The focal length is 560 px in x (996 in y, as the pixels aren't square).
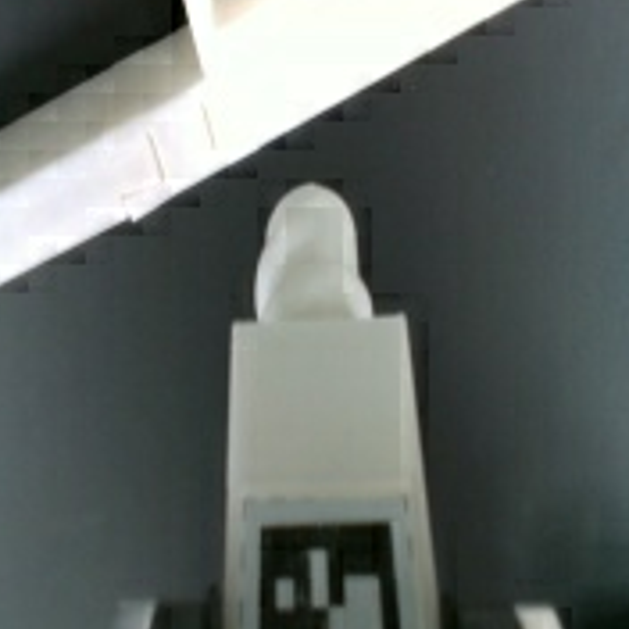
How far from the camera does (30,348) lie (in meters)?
0.203

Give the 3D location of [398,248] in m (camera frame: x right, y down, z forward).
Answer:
(0.031, -0.014, 0.208)

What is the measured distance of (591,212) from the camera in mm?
213

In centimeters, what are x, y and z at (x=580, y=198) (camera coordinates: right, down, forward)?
(9.7, -2.4, 21.1)

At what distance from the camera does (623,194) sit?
0.696ft

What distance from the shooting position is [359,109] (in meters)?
0.189

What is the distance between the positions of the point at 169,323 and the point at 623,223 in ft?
0.556

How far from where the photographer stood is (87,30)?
0.172 metres

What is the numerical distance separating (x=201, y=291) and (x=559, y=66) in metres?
0.129

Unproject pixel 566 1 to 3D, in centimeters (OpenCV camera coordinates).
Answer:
(8.1, -5.6, 18.7)

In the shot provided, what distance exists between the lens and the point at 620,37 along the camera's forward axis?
193 mm

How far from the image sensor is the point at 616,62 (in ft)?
0.643

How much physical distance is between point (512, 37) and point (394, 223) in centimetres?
5.1

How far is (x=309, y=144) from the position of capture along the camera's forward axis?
0.626ft

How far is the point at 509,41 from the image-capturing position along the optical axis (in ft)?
0.621
